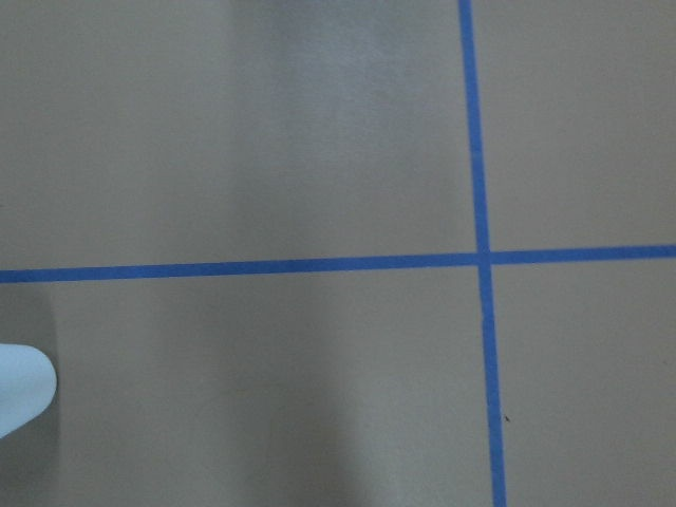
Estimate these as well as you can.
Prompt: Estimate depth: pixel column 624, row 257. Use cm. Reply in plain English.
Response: The camera is 36.7 centimetres from pixel column 624, row 257.

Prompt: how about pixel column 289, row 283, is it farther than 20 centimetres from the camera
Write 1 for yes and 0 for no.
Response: 1

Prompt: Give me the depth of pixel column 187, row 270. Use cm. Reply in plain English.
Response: That's 37.9 centimetres.

